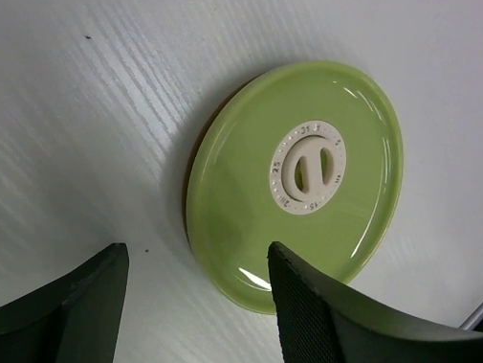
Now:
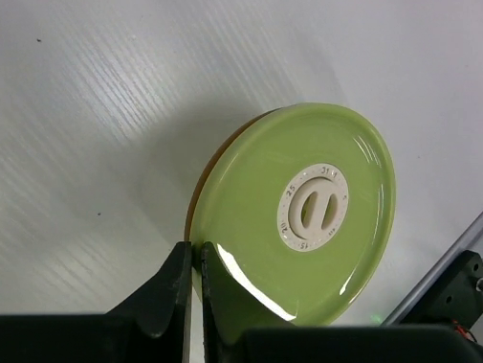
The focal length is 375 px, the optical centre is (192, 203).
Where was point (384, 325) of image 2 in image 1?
on the gripper
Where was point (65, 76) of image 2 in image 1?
[118, 83]
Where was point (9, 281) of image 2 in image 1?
hidden
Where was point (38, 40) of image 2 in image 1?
[87, 37]
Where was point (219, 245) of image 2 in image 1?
moved
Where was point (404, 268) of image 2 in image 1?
[458, 299]
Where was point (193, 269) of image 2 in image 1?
on the gripper
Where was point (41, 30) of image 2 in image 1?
[92, 24]
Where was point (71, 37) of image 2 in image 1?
[127, 35]
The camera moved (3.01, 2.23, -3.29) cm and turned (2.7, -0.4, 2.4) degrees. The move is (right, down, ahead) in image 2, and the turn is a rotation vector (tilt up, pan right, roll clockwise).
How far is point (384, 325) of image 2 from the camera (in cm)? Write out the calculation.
Same point in image 1: it moves with the camera, so can't triangulate
Depth by eye ≈ 3.3 cm
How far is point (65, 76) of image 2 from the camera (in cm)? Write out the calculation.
Same point in image 1: (118, 83)
Lens distortion: small
Corrected for the turn = (118, 83) rotated by (-2.7, 0.4, -2.4) degrees = (117, 105)
Parallax in x = 117 - 65 = 52 px
Pixels from centre = 117 - 192 = -75 px
Depth = (focal length · move right - pixels from centre · move ahead) / parallax = (375 · 3.01 - (-75) · (-3.29)) / 52 = (1128.75 - 246.75) / 52 = 882 / 52 = 17.0 cm
